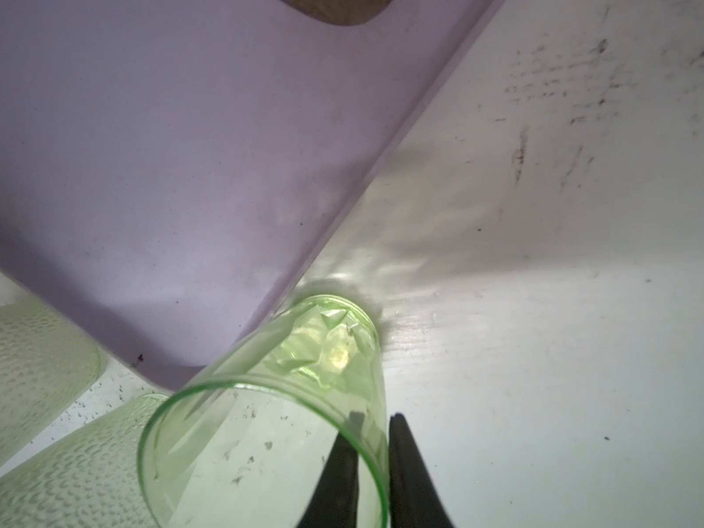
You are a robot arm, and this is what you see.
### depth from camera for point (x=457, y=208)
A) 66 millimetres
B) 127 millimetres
B

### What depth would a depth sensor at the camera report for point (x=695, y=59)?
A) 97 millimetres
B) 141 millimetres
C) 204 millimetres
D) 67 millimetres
A

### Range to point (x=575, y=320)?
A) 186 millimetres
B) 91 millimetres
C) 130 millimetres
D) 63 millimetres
C

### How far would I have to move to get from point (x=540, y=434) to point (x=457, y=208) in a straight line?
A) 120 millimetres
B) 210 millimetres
A

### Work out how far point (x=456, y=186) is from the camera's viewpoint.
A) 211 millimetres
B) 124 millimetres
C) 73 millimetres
B

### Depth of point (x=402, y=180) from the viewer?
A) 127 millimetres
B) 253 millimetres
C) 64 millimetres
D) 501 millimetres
A

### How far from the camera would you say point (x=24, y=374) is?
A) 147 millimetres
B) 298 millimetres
A

